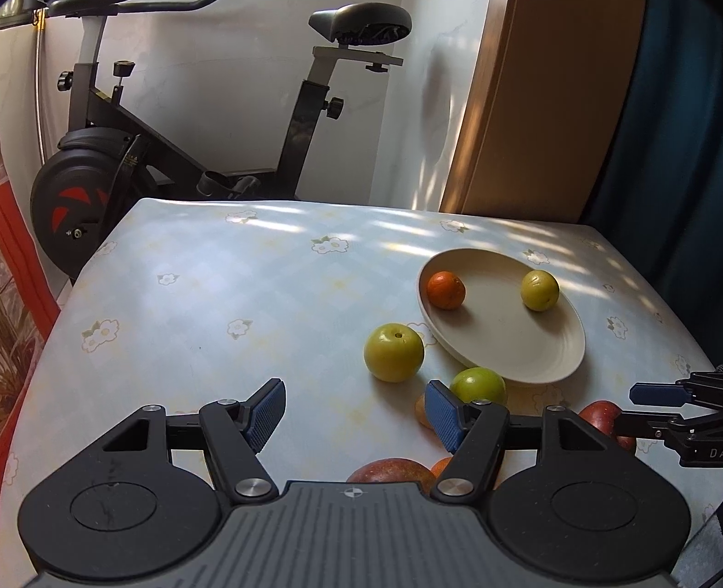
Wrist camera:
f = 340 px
Prompt: I need the depth offset of the point at <392, 32> relative to the point at <180, 379>, please. [mm] Answer in JSON.
Response: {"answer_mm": 336}

